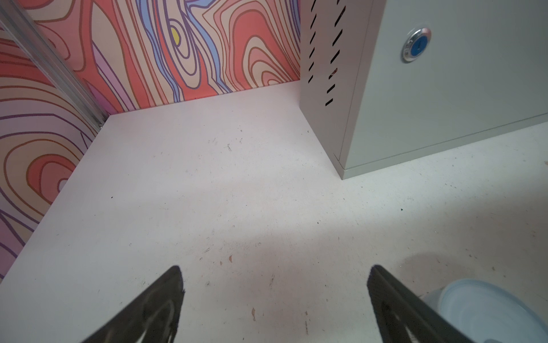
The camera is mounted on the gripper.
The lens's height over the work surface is 25 centimetres.
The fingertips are 14 centimetres off the work surface.
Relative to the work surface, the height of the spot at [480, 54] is 15 centimetres.
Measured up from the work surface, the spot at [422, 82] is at 13 centimetres.
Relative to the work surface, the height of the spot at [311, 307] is 0 centimetres.
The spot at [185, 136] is 0 centimetres above the work surface.
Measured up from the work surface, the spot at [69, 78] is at 9 centimetres.
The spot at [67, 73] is 9 centimetres above the work surface.
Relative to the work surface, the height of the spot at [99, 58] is 11 centimetres.
